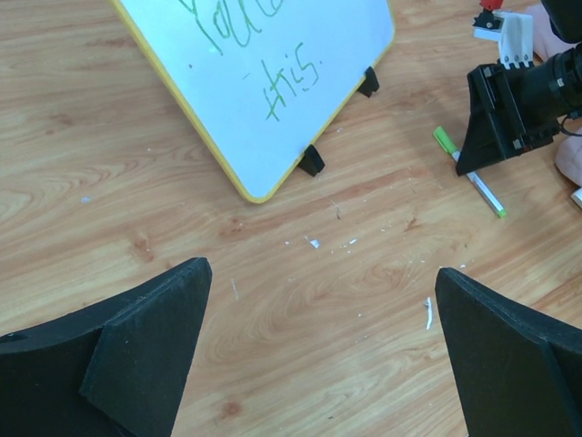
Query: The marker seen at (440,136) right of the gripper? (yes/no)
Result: Yes
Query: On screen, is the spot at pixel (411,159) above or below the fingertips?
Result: The spot at pixel (411,159) appears above the fingertips in the camera image.
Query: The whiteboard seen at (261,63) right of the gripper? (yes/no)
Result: No
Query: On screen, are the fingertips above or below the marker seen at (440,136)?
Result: In the image, the fingertips are below the marker seen at (440,136).
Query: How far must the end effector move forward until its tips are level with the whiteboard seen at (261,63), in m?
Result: Still 0.263 meters.
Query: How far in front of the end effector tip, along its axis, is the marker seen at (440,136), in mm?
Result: The marker seen at (440,136): 331 millimeters.
